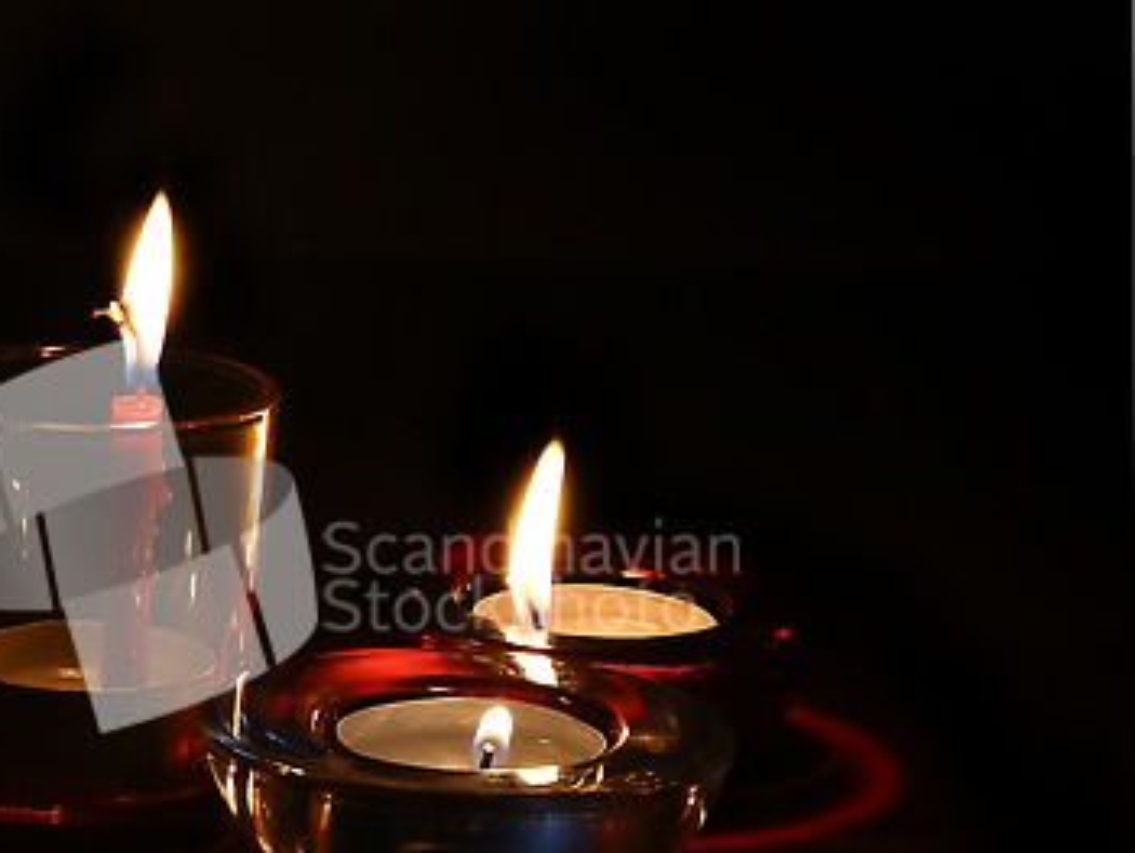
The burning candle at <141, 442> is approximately 0.7 cm in width.
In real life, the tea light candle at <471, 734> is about 3.9 cm long.
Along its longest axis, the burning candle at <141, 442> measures 7.0 cm.
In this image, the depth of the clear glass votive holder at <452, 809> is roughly 58.5 cm.
